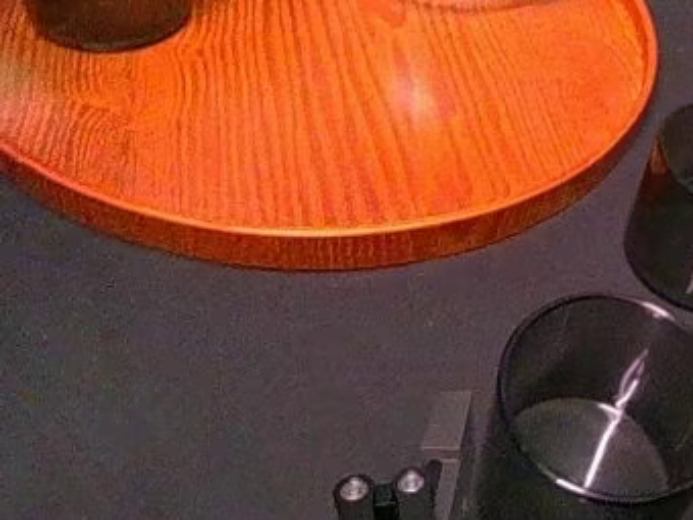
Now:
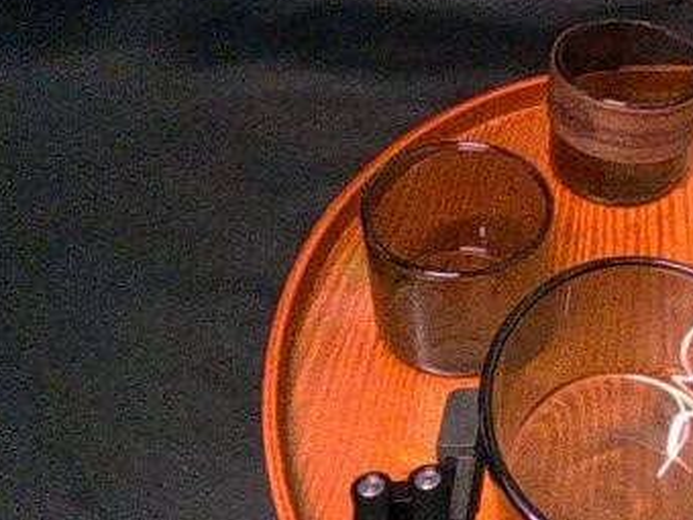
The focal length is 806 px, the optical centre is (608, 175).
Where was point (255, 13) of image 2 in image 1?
out of view
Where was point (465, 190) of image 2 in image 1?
out of view
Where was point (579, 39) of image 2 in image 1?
out of view
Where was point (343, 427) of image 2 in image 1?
[21, 87]
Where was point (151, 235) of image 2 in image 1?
out of view
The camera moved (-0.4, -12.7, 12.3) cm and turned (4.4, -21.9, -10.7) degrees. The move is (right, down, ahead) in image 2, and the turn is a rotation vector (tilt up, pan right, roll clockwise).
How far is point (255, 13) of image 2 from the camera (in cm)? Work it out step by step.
Match in image 1: out of view, so can't triangulate
Depth by eye ~ 46.8 cm
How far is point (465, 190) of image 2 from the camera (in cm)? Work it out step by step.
Match in image 1: out of view, so can't triangulate
Depth by eye ~ 31.9 cm
